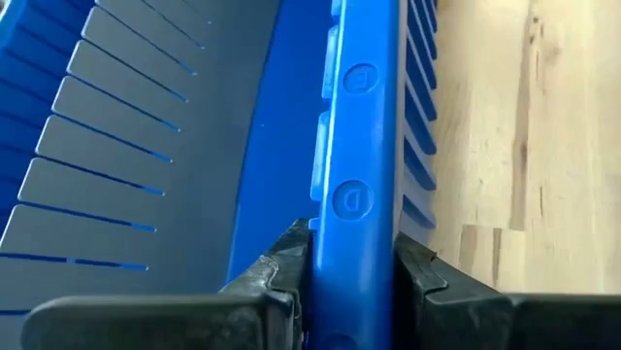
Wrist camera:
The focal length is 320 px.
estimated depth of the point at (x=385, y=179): 8.3 centimeters
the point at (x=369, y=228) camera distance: 8.0 centimeters
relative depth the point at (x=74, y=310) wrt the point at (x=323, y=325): -4.0 centimeters
